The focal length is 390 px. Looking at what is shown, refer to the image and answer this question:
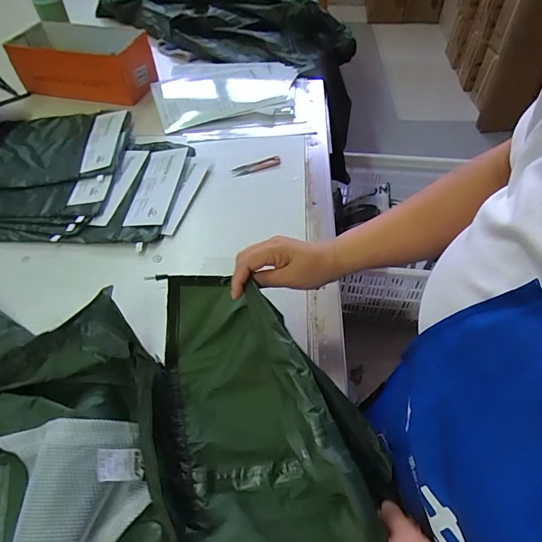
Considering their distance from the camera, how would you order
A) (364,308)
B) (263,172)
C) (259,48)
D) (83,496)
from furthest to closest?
(364,308) → (259,48) → (263,172) → (83,496)

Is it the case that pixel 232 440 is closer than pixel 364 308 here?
Yes

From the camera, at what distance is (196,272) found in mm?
625

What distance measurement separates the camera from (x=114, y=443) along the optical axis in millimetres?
420

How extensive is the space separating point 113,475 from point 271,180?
56.0 cm

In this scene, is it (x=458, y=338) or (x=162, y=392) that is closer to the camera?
(x=458, y=338)

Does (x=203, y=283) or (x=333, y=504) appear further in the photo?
(x=203, y=283)

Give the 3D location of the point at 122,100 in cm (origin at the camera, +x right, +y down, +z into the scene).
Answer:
(-37.1, -42.7, 97.7)

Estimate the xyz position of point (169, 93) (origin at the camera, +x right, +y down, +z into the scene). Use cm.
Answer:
(-30.3, -52.7, 115.8)

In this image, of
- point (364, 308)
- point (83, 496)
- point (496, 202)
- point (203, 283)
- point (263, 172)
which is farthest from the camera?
point (364, 308)

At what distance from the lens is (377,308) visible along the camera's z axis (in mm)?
1442

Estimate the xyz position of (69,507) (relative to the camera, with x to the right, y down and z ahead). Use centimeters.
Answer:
(-19.4, 22.7, 37.9)

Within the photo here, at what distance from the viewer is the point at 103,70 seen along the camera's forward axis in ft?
2.86

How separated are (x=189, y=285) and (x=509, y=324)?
369 millimetres

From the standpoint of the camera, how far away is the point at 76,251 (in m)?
0.65

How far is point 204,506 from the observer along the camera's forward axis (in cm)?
40.0

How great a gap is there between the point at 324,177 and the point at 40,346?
564 mm

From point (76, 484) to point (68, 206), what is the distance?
1.583 ft

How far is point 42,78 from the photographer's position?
93.0 cm

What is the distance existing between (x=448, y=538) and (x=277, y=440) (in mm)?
234

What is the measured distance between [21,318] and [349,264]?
48.1cm

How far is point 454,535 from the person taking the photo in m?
0.22

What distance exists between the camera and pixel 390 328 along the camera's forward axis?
149.2cm
